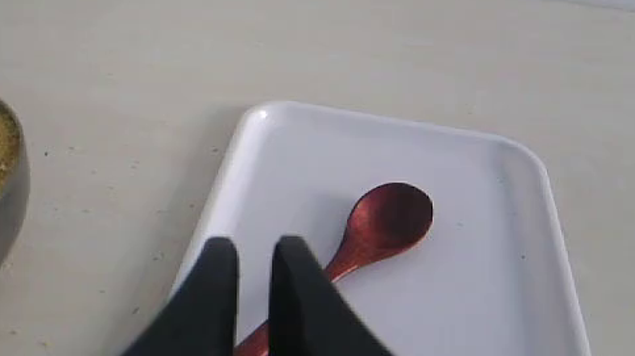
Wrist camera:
Operator: Starting from the current fingertip position, how should the arm move in the gripper frame to reach the tray at column 476, row 318, in m?
Robot: 0.110 m right, then 0.143 m down, then 0.168 m forward
Operator: In a straight line, how far is the wooden spoon at column 384, row 222 from the fingertips, in m?
Robot: 0.250 m
